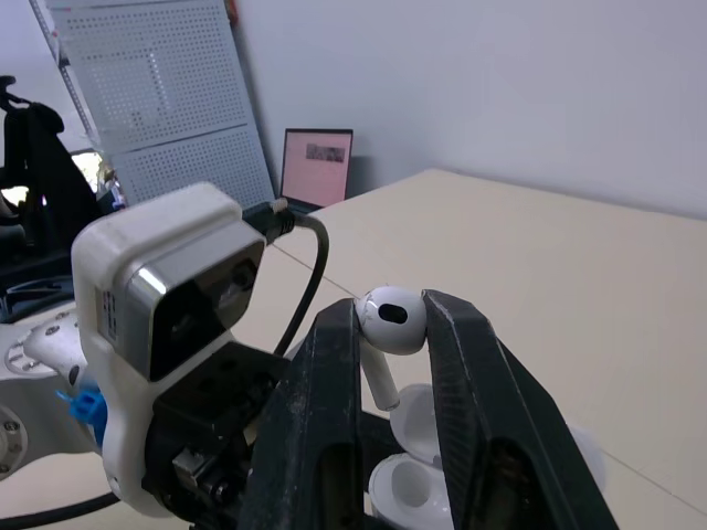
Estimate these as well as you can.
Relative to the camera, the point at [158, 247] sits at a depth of 108 millimeters.
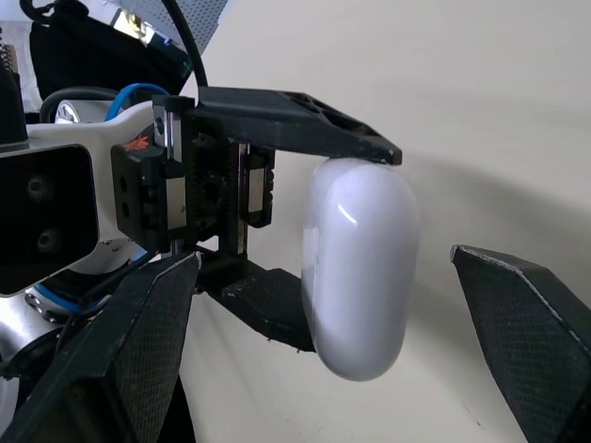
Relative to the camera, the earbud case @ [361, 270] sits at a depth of 79 millimeters.
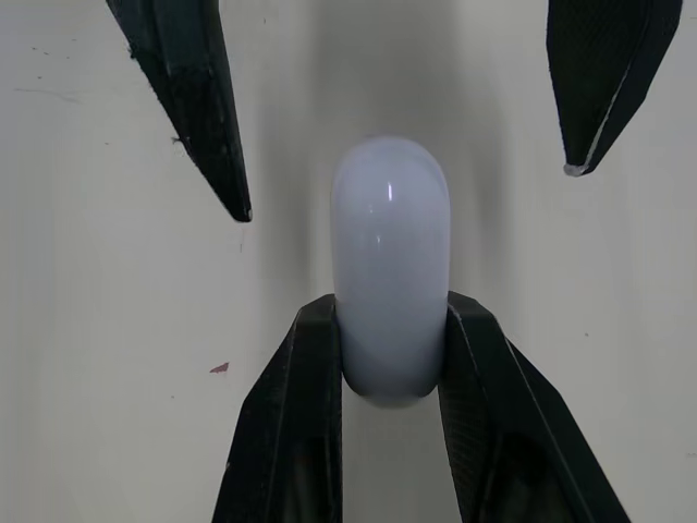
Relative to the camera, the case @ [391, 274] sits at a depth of 69 millimeters.
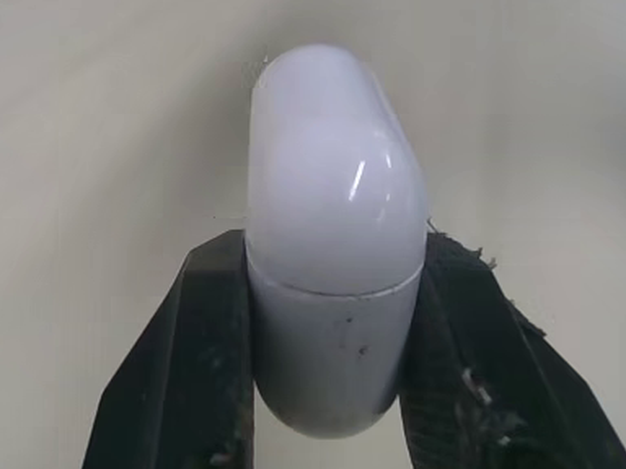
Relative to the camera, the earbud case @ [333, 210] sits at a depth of 67 millimeters.
